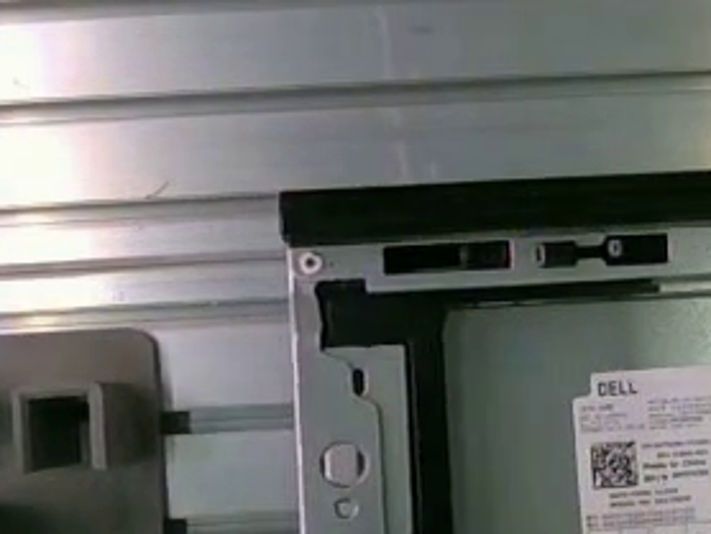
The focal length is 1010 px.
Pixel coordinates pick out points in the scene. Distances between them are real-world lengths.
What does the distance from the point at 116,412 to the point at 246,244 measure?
0.081m

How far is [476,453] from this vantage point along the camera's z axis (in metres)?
0.217

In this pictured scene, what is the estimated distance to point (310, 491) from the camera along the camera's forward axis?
0.202 metres

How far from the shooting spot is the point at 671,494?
216 mm

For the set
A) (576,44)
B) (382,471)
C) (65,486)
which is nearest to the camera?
(382,471)

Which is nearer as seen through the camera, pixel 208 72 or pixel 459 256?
pixel 459 256

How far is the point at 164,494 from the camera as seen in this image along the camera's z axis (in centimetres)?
37.1

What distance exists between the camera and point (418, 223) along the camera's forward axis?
0.699ft

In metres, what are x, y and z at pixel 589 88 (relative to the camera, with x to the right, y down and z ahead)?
(0.090, -0.068, 0.391)

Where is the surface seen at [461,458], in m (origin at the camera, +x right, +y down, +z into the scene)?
(0.023, 0.042, 0.217)

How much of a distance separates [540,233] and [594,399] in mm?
39

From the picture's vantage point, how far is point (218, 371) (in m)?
0.378

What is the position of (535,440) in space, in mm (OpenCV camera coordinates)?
(39, 38, 218)

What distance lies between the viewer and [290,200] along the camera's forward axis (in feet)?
0.690

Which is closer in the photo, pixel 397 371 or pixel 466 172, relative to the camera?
pixel 397 371

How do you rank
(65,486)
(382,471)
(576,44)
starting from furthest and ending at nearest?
(576,44) → (65,486) → (382,471)

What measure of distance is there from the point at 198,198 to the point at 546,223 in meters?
0.200

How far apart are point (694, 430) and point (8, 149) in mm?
278

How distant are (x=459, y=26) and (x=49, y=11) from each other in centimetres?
15.5

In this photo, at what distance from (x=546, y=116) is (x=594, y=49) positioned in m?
0.032

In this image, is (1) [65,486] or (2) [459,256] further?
(1) [65,486]

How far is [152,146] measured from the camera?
38.8 centimetres

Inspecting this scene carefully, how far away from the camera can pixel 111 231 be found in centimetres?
38.5
